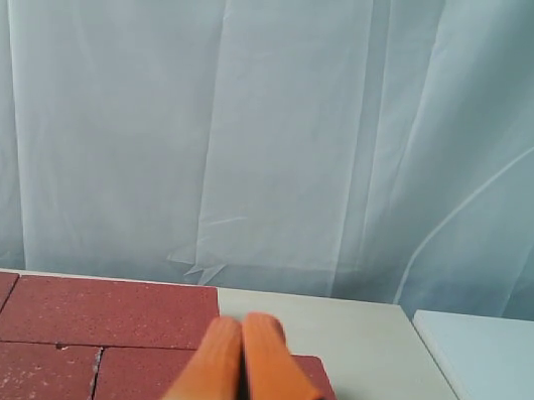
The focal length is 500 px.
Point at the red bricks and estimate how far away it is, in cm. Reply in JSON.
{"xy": [107, 310], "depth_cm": 56.0}
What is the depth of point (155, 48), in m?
0.616
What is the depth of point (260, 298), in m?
0.723
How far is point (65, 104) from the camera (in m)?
0.639
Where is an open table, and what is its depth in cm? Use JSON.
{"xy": [359, 342], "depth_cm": 67.3}
